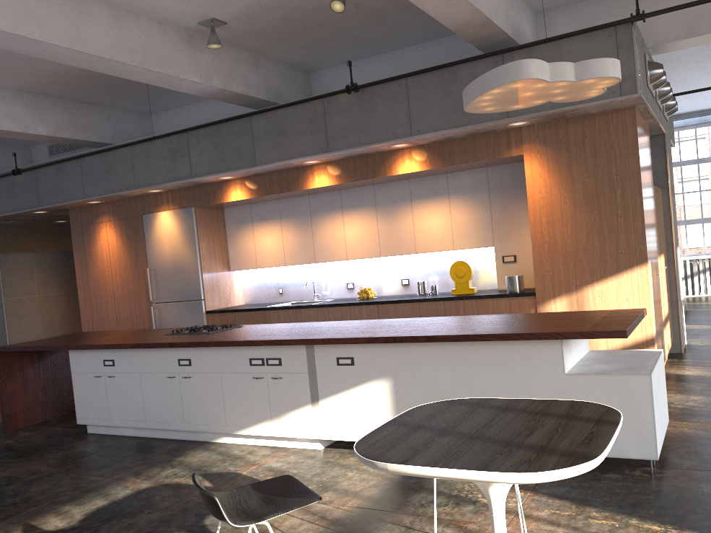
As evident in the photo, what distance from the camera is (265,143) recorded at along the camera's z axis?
24.2 ft

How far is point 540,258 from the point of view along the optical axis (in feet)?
20.8

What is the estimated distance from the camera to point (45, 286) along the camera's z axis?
422 inches

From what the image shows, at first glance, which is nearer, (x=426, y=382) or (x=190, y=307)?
(x=426, y=382)

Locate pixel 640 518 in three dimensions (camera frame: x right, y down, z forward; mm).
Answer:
(1559, 1379, 3399)

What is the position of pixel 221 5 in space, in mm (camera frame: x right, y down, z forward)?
(-1221, -2373, 5909)

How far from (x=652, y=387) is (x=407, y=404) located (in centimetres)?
175

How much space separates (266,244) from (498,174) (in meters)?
3.36

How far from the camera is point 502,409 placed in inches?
94.4

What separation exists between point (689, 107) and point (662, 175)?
6392 millimetres

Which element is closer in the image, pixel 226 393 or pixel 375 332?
pixel 375 332

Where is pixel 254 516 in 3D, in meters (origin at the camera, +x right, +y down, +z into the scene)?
(-0.36, 0.88, 2.27)

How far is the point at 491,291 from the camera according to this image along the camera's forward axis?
23.4 ft

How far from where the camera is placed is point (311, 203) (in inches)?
329

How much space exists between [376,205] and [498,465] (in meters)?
6.22

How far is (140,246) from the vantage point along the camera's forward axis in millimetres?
9209

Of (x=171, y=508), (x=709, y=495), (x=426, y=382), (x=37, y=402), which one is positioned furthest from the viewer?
(x=37, y=402)

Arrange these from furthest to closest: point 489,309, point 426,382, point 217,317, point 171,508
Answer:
point 217,317, point 489,309, point 426,382, point 171,508

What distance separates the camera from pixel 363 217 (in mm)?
7968

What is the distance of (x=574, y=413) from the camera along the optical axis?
2.23 meters

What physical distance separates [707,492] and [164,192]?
7431mm

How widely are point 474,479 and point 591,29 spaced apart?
188 inches

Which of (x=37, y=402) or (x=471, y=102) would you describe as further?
(x=37, y=402)
